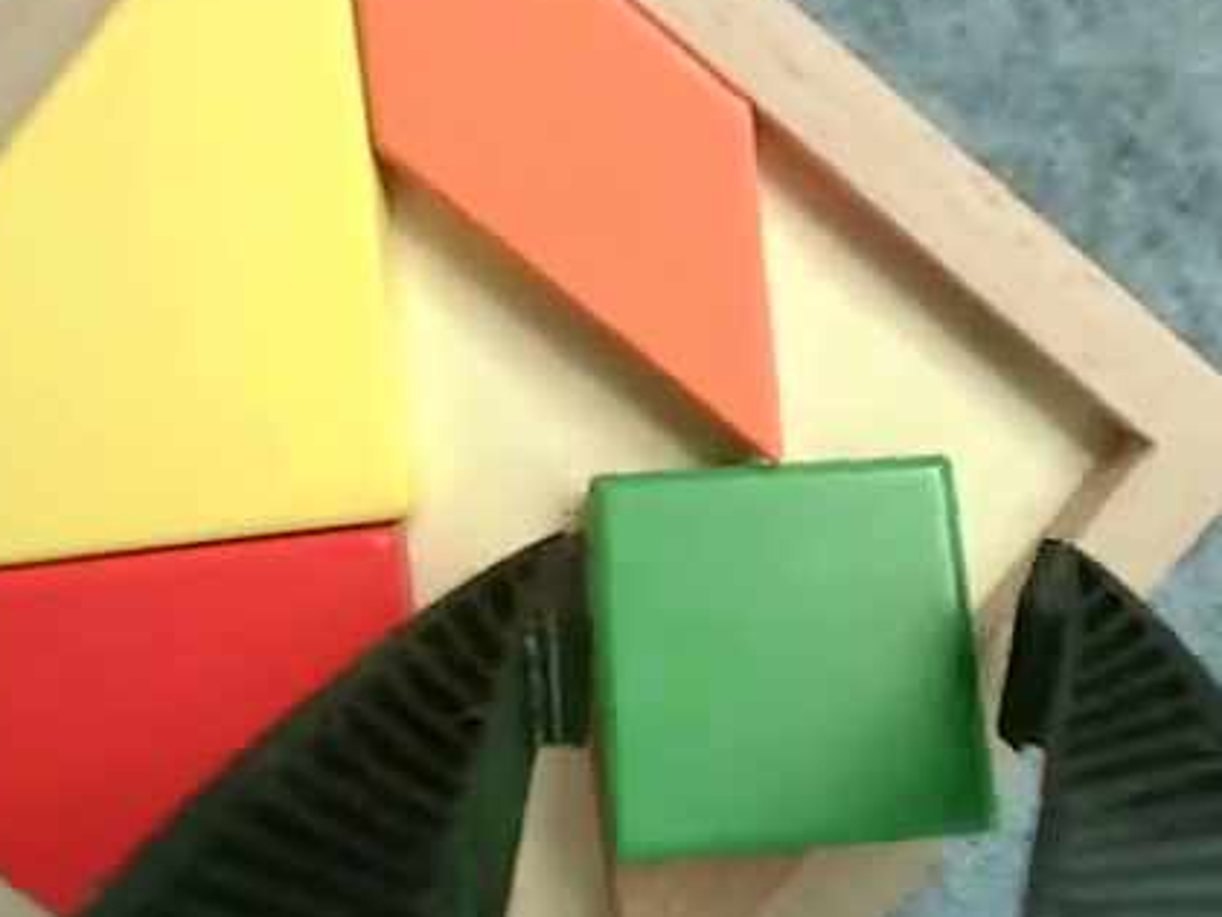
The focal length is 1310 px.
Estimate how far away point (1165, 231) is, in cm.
13.7
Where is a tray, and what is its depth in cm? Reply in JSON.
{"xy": [1013, 286], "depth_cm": 12.8}
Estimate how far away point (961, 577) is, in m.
0.121
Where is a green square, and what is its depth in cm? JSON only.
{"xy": [781, 650], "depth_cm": 11.9}
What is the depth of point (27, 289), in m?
0.120
